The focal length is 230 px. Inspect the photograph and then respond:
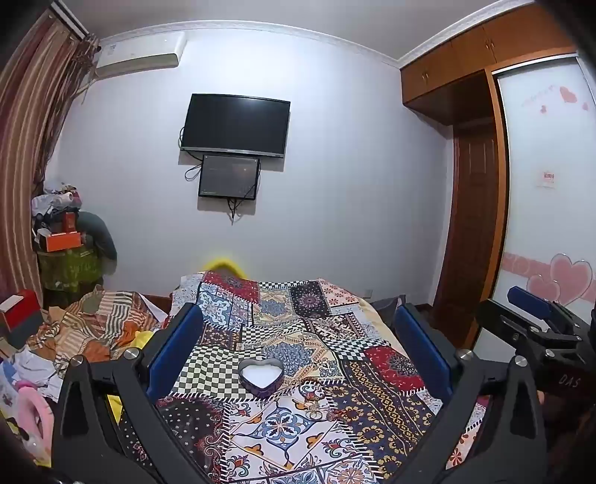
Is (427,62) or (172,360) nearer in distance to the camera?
(172,360)

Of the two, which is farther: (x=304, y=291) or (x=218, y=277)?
(x=304, y=291)

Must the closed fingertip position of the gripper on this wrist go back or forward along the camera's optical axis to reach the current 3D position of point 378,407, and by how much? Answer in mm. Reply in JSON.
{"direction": "forward", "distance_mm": 171}

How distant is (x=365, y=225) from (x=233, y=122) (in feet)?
4.182

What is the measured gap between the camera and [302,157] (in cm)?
159.2

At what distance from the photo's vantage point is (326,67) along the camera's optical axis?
1.504 m

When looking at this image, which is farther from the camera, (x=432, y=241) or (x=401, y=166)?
(x=432, y=241)

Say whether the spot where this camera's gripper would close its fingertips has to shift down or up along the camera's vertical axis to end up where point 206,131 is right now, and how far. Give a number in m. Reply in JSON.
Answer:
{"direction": "up", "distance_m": 0.765}

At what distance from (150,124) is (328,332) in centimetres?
175.3

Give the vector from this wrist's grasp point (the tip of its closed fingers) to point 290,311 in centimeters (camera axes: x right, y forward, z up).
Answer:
(-3.3, 75.7, -25.1)

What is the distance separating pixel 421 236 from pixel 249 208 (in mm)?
1581

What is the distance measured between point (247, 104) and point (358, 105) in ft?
2.953

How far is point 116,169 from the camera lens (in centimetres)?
125.0

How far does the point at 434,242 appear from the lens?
2.037m

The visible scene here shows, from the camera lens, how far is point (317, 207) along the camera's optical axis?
168.3 centimetres

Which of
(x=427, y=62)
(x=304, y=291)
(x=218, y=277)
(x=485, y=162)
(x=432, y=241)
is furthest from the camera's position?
(x=432, y=241)

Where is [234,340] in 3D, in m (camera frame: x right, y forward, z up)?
(-0.189, 0.608, -0.296)

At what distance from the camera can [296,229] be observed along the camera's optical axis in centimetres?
167.2

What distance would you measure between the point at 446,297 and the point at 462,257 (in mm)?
428

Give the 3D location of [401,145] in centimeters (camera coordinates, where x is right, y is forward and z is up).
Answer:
(91.2, 177.5, 84.8)

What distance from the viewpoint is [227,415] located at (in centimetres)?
31.2

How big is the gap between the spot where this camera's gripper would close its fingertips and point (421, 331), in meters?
0.071

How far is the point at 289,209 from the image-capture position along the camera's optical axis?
1635 millimetres

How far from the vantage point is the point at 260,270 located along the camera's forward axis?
165.6 centimetres

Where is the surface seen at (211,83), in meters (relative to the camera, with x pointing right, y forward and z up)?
(-0.653, 1.325, 1.170)

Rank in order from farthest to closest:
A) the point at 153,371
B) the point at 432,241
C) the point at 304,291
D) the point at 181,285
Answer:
the point at 432,241 > the point at 304,291 > the point at 181,285 > the point at 153,371

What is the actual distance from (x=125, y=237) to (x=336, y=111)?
1.887m
